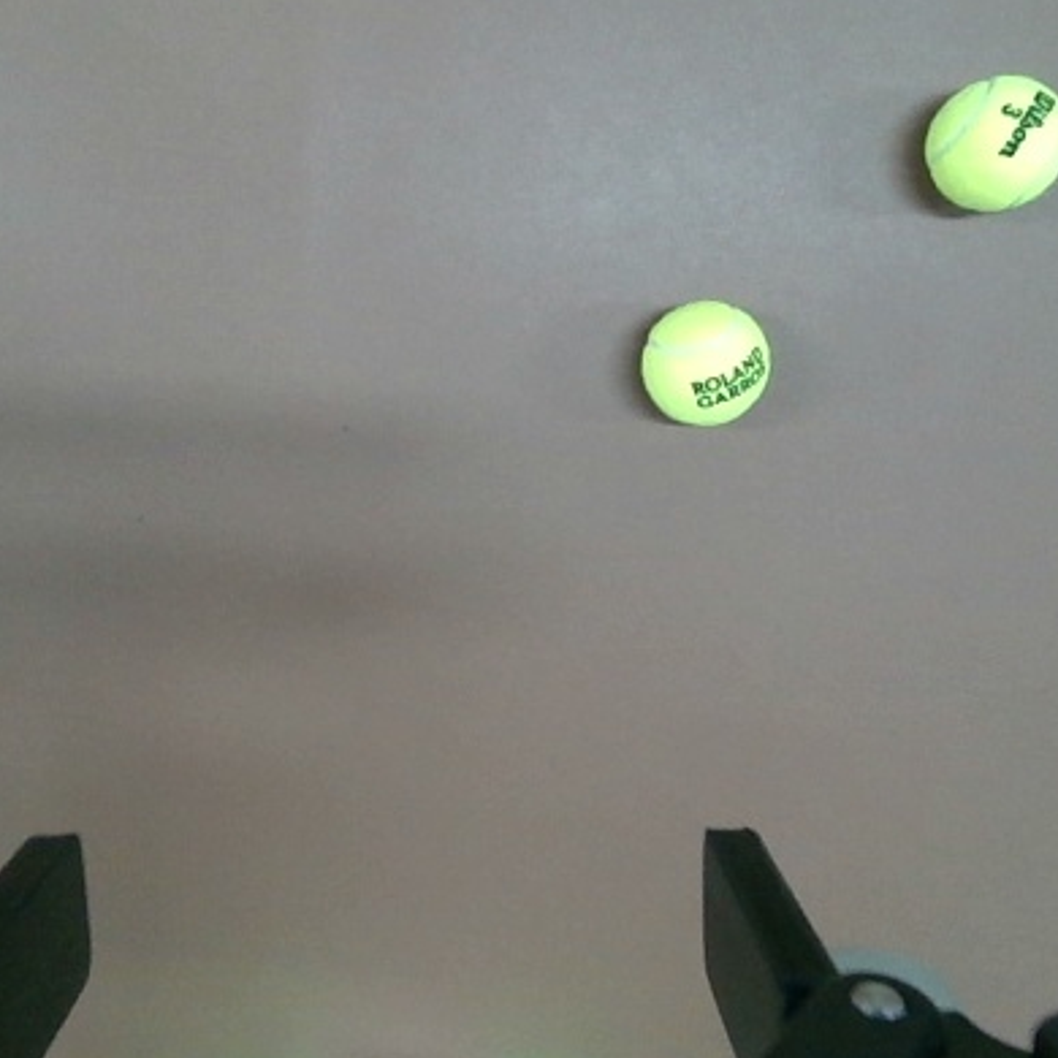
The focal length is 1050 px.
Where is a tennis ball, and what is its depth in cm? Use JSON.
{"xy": [996, 145], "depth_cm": 53.2}
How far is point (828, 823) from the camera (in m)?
0.66
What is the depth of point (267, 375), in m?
0.62
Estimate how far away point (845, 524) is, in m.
0.63
